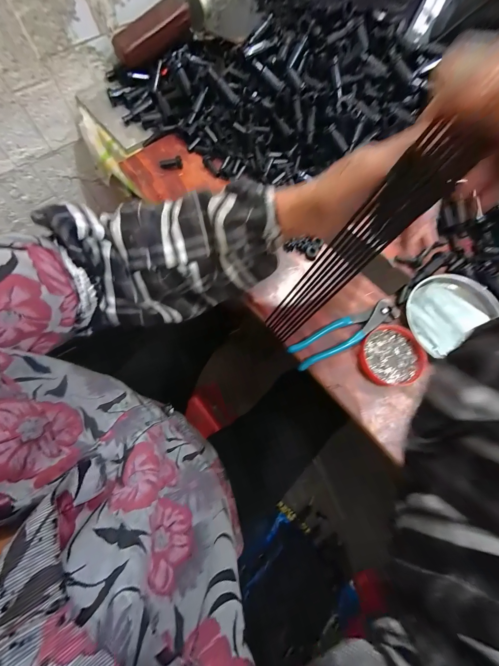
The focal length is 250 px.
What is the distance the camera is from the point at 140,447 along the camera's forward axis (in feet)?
0.705

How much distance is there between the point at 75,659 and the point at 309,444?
0.434m

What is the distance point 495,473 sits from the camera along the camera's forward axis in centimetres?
12.3

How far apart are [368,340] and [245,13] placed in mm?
807

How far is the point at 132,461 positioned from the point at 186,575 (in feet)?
0.290

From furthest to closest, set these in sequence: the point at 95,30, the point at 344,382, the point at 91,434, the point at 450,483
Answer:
the point at 95,30 > the point at 344,382 > the point at 91,434 > the point at 450,483

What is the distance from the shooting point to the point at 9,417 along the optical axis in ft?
0.508

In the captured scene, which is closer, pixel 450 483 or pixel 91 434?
pixel 450 483

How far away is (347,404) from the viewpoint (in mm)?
314

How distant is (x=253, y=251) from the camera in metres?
0.247

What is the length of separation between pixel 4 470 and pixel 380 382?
14.42 inches

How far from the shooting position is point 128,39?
0.456 meters

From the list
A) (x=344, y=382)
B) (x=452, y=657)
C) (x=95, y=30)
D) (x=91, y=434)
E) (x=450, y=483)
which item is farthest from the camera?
(x=95, y=30)

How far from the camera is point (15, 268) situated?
17.5 centimetres

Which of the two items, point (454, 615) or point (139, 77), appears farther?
point (139, 77)

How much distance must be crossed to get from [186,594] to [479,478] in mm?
188

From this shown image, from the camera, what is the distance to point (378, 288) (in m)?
0.368

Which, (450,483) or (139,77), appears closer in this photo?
(450,483)

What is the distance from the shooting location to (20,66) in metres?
0.437

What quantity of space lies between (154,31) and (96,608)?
784 millimetres

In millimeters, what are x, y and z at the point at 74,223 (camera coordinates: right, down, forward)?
(-137, -85, 192)

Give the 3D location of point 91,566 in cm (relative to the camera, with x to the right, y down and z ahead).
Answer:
(-9.3, 13.7, 14.4)

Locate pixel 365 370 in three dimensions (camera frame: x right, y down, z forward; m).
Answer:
(0.158, 0.051, 0.333)
